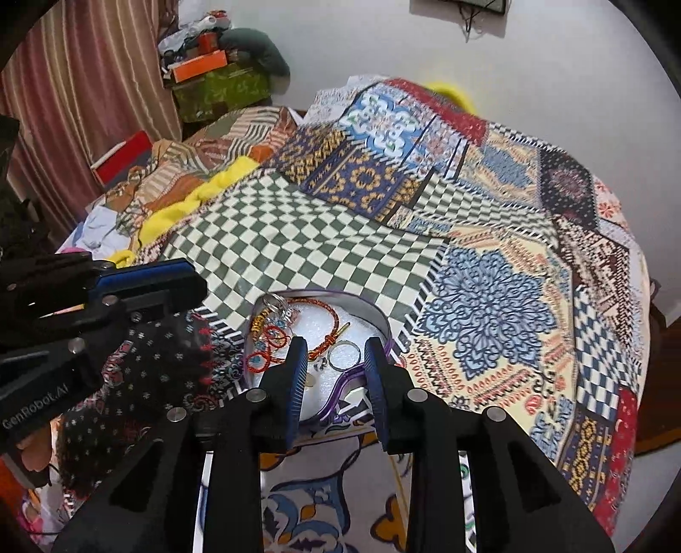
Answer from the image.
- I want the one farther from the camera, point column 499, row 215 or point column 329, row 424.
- Point column 499, row 215.
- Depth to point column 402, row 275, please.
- 0.216 metres.
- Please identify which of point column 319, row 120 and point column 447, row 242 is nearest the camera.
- Point column 447, row 242.
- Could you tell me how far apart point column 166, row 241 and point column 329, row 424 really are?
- 0.267 metres.
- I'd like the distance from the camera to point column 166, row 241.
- 0.268 metres.
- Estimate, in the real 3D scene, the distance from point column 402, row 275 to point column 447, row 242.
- 0.076 metres.
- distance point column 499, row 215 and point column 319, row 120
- 0.329 metres.
